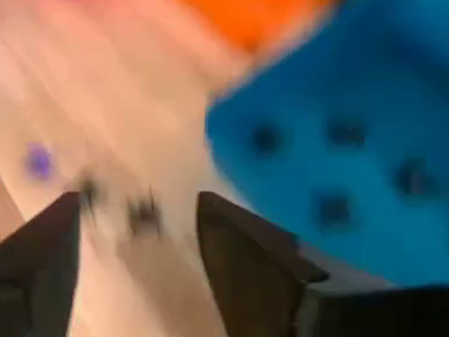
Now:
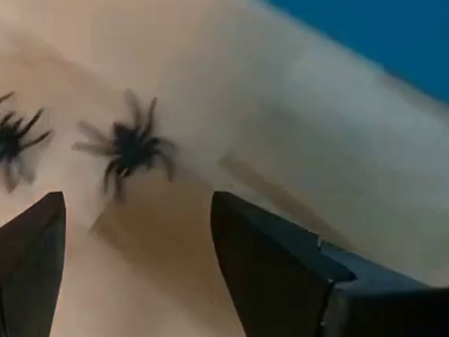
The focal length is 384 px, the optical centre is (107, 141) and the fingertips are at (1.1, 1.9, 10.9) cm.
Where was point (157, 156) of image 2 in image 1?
[154, 222]
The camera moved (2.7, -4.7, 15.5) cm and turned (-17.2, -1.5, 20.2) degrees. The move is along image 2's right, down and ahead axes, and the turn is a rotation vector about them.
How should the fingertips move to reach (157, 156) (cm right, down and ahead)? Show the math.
Match in image 1: (154, 222)
Lens distortion: small
With the camera's turn undone = (154, 222) rotated by (17.2, 1.5, -20.2) degrees = (168, 85)
Disparity in y = 85 − 156 = -71 px
Pixels from centre = 85 − 141 = -56 px
Depth = (focal length × move down − pixels from centre × move ahead) ÷ disparity = (384 × (-4.7) − (-56) × 15.5) ÷ (-71) = (-1804.8 − (-868)) ÷ (-71) = -936.8 ÷ (-71) = 13.2 cm
Right of the camera = (x − centre x) × depth ÷ focal length = (157 − 107) × 13.2 ÷ 384 = 1.7 cm
Down from the camera = (y − centre y) × depth ÷ focal length = (156 − 141) × 13.2 ÷ 384 = 0.5 cm
From the fingertips = (right, down, depth) − fingertips = (1.7, 0.5, 13.2) − (1.1, 1.9, 10.9) = (0.6, -1.4, 2.3) cm
Between the fingers? no
